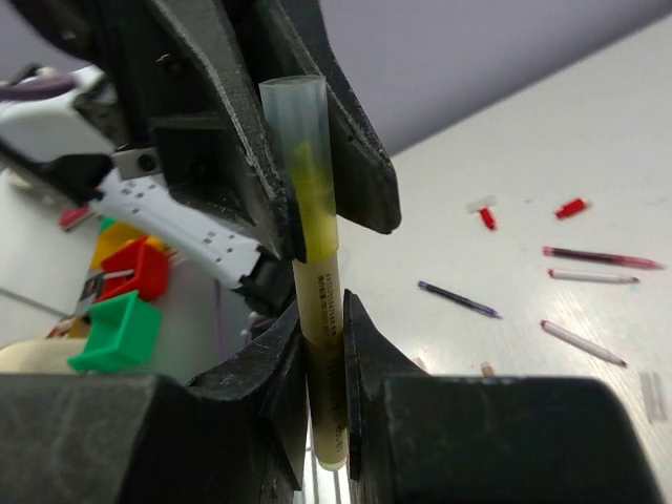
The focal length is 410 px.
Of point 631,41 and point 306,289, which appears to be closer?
point 306,289

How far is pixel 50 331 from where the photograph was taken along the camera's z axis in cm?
226.9

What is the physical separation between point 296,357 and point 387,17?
648 millimetres

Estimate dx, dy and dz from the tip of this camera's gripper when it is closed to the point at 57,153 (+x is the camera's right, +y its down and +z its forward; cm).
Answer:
(-25.1, -10.4, 21.6)

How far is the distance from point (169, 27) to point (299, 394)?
90mm

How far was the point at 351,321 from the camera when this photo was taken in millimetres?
109

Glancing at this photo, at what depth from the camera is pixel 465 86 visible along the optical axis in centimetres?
71.7

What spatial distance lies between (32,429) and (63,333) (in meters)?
2.651

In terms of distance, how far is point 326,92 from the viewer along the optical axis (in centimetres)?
8.1

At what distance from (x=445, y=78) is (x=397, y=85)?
8.4 centimetres

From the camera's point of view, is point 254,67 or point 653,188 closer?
point 254,67

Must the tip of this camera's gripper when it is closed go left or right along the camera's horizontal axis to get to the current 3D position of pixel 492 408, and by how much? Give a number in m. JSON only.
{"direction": "right", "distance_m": 0.017}

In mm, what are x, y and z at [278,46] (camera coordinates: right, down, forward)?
(-15, -47, 95)

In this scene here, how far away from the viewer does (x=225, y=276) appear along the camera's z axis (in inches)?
20.33

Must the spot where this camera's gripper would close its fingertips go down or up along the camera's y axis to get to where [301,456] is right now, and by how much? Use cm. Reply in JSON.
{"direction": "down", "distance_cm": 3.6}

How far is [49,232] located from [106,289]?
1972 mm

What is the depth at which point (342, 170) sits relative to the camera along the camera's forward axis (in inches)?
3.33

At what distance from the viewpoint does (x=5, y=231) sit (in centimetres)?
223.9

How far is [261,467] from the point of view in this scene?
68 millimetres

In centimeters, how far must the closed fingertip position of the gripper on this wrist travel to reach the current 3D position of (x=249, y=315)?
60.1

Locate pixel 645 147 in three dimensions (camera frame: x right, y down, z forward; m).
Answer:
(0.385, -0.131, 0.522)

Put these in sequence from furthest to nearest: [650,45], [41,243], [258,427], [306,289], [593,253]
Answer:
[41,243], [650,45], [593,253], [306,289], [258,427]

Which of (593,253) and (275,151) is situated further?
(593,253)

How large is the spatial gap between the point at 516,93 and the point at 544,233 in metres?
0.295

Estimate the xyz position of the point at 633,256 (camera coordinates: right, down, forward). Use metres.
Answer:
(0.325, 0.008, 0.458)

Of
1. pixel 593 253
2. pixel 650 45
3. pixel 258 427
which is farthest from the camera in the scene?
pixel 650 45

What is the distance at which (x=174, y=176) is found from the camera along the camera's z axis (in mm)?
130
